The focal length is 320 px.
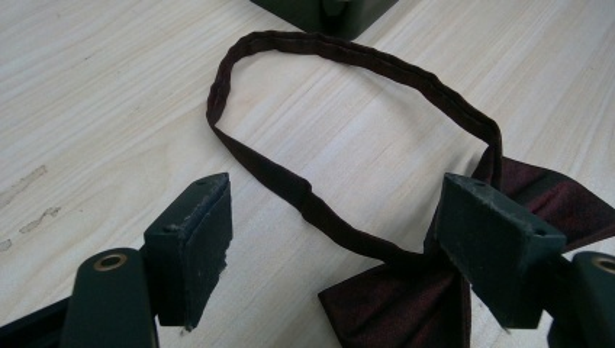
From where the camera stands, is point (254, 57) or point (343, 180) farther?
point (254, 57)

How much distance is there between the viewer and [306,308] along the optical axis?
13.0 centimetres

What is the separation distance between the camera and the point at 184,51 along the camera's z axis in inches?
7.83

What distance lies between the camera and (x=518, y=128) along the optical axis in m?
0.17

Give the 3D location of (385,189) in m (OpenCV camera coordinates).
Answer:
(0.038, 0.007, 0.155)

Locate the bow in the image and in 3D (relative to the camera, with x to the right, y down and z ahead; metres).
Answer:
[406, 305], at (0.038, 0.051, 0.121)

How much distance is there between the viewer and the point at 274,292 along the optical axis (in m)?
0.13

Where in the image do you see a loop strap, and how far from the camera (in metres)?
(351,55), 0.187 metres

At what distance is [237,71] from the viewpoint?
19.1cm

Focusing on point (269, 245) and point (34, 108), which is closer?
point (269, 245)

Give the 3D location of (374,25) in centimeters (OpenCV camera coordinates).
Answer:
(4.5, -10.0, 21.0)

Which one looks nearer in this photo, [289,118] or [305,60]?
[289,118]

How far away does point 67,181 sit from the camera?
0.16 meters

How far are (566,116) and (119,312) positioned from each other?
221 millimetres

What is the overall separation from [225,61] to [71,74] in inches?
3.81

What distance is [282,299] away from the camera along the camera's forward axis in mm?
132

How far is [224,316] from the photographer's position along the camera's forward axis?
129 millimetres

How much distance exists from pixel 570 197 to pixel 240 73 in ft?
0.58
